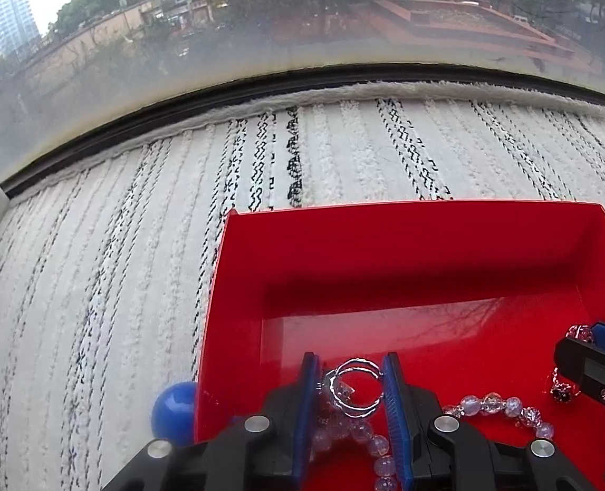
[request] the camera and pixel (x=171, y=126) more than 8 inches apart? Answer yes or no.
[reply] yes
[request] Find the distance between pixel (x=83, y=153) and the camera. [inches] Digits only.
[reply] 13.0
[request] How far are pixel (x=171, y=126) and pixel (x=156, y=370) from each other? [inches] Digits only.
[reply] 10.3
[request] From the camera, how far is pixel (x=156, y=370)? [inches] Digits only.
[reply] 6.4
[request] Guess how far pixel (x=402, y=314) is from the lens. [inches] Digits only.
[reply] 6.3
